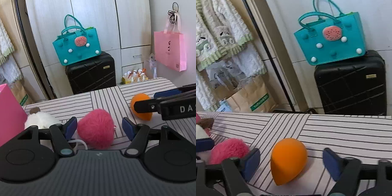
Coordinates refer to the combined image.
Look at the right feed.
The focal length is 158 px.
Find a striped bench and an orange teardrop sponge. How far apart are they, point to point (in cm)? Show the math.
Striped bench: at (355, 132), depth ≈ 17.9 cm
Orange teardrop sponge: at (288, 163), depth ≈ 14.6 cm
Gap in the image plane ≈ 8.5 cm
Depth gap = 17.9 - 14.6 = 3.3 cm
Straight-line distance = √(gap in the image plane² + depth gap²) = √(8.5² + 3.3²) = 9.1 cm
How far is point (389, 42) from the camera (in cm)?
62.5
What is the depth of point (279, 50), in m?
1.095
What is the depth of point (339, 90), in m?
0.696
